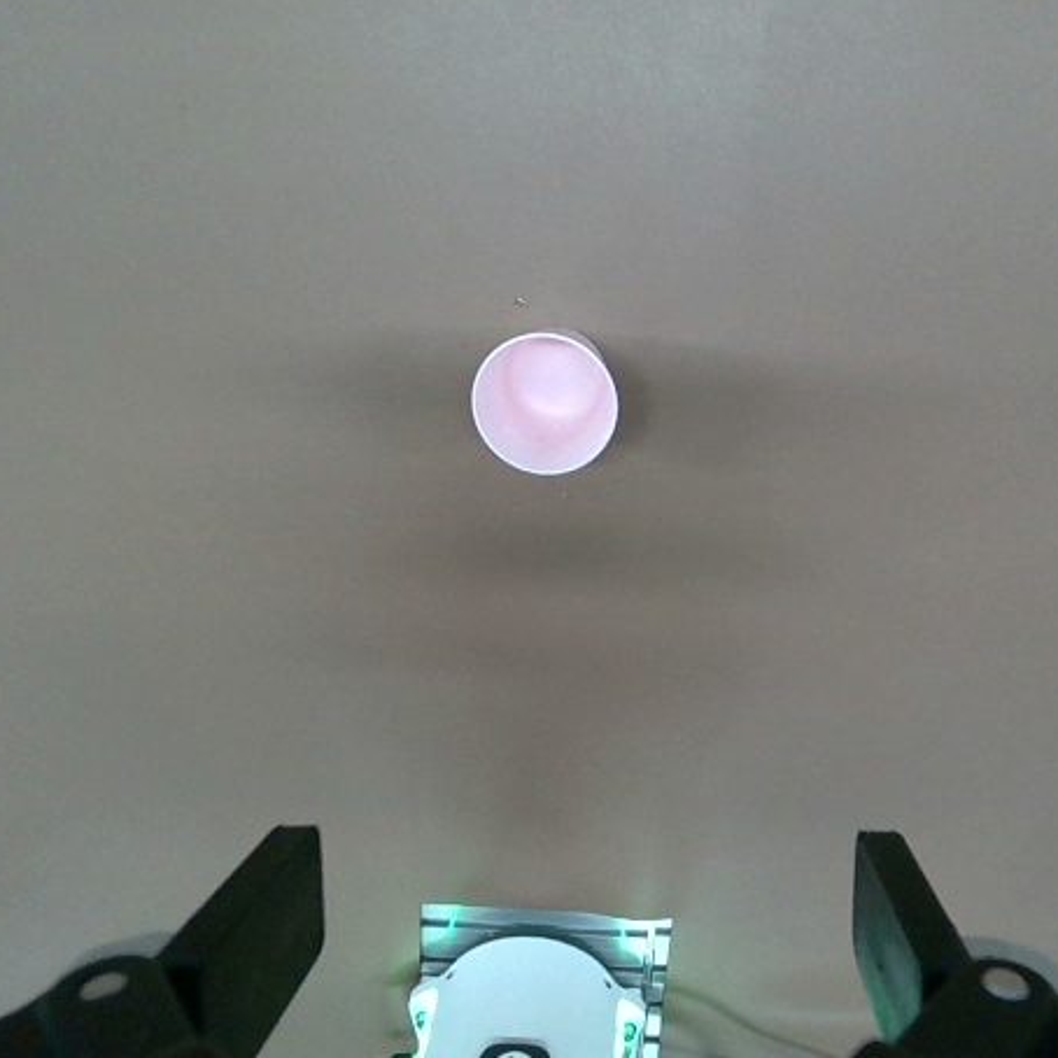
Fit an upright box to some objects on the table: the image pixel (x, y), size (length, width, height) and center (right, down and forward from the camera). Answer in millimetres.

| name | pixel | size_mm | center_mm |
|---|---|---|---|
| pink cup | [546, 399] | [75, 68, 67] | [12, -75, 524] |

